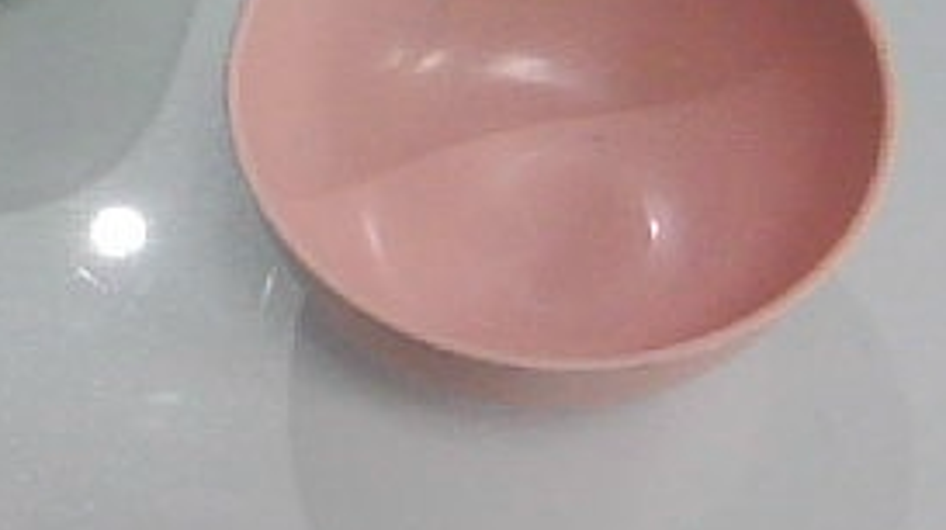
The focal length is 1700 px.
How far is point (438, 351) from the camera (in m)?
0.330
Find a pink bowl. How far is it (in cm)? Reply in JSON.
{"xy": [566, 91], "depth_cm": 40.2}
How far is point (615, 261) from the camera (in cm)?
38.8
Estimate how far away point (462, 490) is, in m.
0.376
